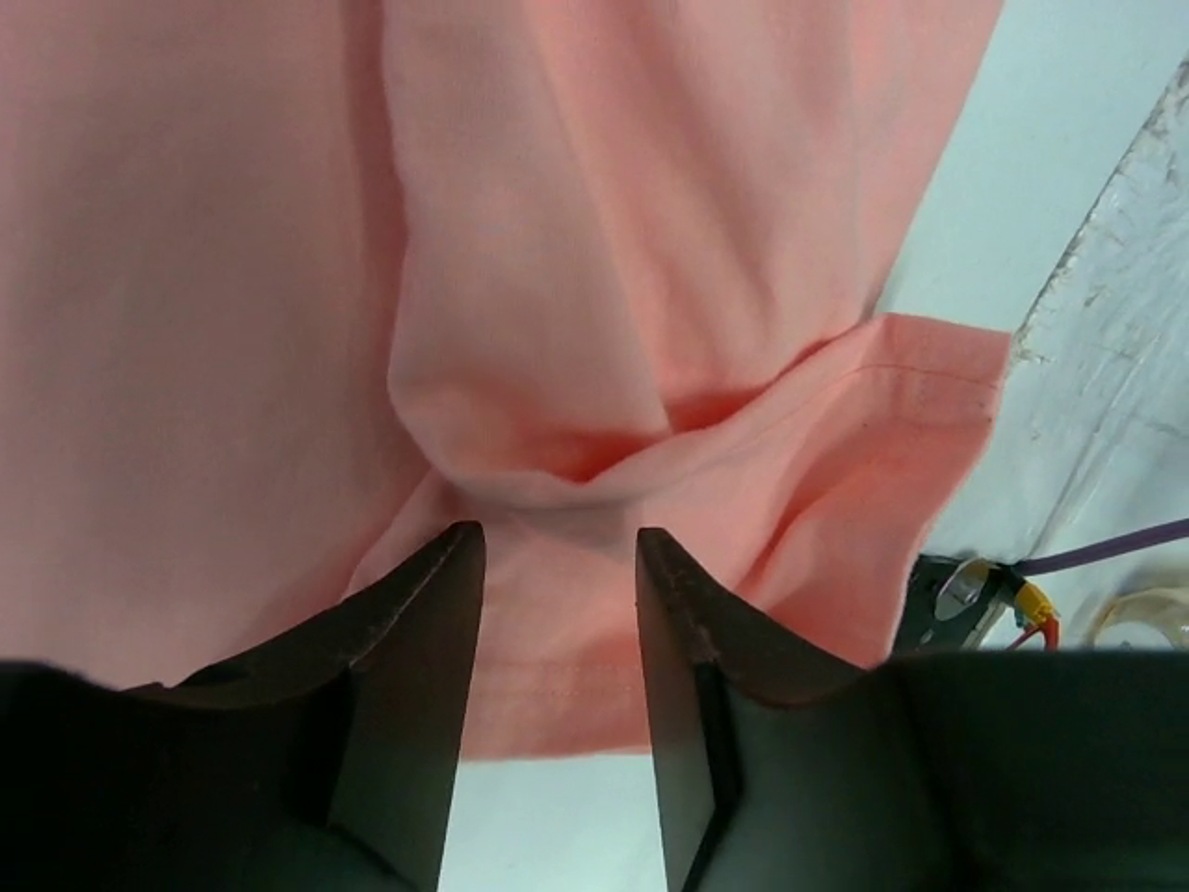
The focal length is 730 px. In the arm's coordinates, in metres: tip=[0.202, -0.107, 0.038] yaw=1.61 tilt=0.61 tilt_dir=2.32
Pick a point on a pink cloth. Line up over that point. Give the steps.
Pink cloth: at (365, 274)
Spot straight below the gripper: (544, 522)
Error right in the picture ≈ -0.029 m
Error up in the picture ≈ 0.054 m
Picture right, in the arm's axes = (cos(yaw), sin(yaw)) = (cos(1.61), sin(1.61)) = (-0.039, 0.999)
Picture up, in the arm's axes = (-sin(yaw), cos(yaw)) = (-0.999, -0.039)
Move = error right × picture right + error up × picture up = -0.029 × (-0.039, 0.999) + 0.054 × (-0.999, -0.039) = (-0.053, -0.031) m
New position = tip + move = (0.202, -0.107) + (-0.053, -0.031) = (0.149, -0.138) m
Length of the move = √((-0.053)² + (-0.031)²) = 0.061 m
Lined up before the move (within 0.02 m)? 0.061 ≥ 0.02, so no
